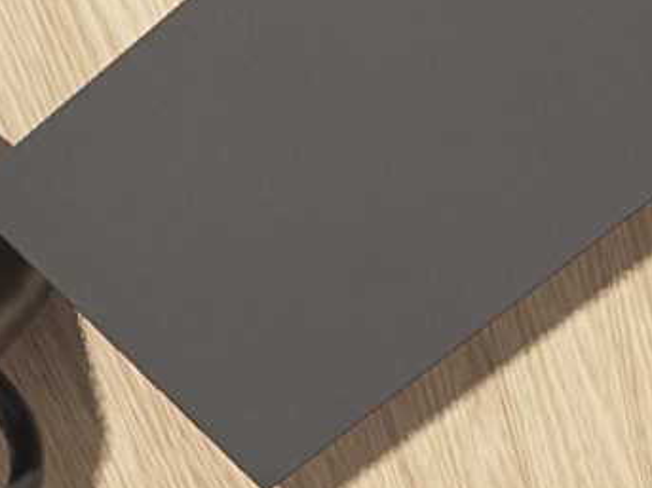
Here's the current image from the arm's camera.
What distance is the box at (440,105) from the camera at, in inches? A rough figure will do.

Estimated at 7 inches.

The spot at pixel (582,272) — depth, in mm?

Somewhere near 274 millimetres.

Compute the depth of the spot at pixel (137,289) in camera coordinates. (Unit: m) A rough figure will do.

That's 0.20 metres.

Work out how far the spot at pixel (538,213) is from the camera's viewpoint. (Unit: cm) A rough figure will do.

Close to 19 centimetres.

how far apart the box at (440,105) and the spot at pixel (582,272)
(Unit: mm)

Straight line: 113 millimetres.

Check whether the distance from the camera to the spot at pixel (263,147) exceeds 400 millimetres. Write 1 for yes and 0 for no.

0

